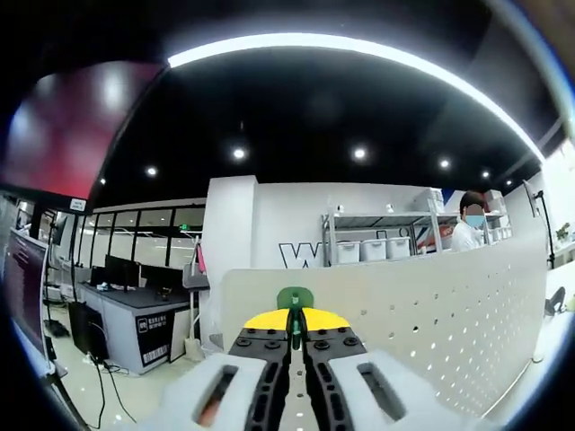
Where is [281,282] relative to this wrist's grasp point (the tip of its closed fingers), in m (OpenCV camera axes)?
(-0.005, -0.002, 0.016)

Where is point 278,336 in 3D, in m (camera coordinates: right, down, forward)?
(-0.006, 0.051, 0.071)

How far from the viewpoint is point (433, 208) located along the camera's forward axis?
208.3 cm

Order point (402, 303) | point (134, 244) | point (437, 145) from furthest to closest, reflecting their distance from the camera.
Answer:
1. point (134, 244)
2. point (437, 145)
3. point (402, 303)

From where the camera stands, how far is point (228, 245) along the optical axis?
2358mm

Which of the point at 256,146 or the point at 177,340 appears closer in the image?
the point at 177,340

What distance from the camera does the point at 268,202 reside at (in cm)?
284.4

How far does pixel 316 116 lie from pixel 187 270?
252.0 cm

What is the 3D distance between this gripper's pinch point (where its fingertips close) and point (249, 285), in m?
0.035

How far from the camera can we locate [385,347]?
0.118 meters

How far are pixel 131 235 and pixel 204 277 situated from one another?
273.2 centimetres

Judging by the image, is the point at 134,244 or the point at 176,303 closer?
the point at 176,303

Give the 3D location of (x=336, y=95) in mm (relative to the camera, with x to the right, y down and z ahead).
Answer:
(522, -1455, 1839)

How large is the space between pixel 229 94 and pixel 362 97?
1576 millimetres

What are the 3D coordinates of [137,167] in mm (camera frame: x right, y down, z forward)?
(-2936, -997, 2632)

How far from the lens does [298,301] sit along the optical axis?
0.399 ft

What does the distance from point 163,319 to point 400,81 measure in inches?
145.86

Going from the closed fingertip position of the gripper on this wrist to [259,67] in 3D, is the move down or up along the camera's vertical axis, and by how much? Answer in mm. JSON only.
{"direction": "up", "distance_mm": 1639}

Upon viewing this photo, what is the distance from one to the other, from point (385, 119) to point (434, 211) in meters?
1.406

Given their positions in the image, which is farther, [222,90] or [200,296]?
[200,296]

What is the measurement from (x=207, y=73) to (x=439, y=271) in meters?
2.355

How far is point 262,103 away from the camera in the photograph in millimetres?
1966

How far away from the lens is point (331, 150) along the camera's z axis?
2676mm

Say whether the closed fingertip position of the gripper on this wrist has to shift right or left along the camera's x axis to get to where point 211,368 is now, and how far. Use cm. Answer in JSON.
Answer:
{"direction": "left", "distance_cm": 2.5}

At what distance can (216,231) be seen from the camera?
2.421 meters

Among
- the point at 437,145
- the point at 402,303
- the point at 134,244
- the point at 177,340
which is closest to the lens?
the point at 402,303

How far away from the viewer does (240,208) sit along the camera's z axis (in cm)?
251.3
